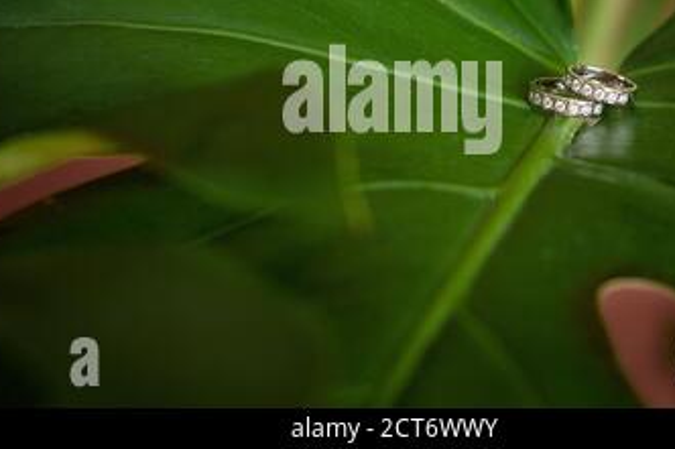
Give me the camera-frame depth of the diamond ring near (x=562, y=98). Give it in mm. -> 484 mm.
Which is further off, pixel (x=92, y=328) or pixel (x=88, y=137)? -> Pixel (x=88, y=137).
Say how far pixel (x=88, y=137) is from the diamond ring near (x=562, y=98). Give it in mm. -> 126 mm.
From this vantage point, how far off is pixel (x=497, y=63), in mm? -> 513 mm.
